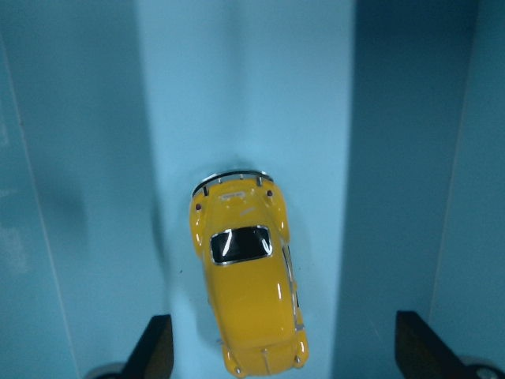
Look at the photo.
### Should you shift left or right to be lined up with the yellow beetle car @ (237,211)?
left

